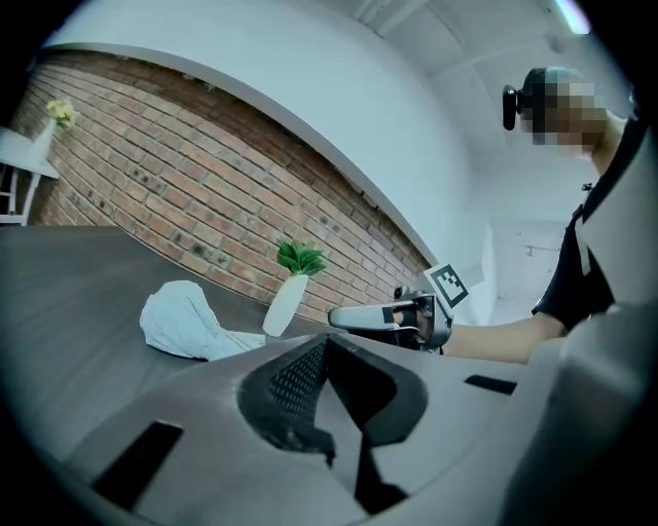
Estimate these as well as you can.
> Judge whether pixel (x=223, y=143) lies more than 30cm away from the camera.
Yes
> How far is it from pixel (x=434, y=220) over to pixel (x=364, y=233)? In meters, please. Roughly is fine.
Approximately 0.52m
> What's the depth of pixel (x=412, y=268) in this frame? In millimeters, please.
Approximately 1082mm
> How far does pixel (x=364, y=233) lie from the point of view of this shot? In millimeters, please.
Approximately 823mm
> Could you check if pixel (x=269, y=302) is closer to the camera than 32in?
Yes
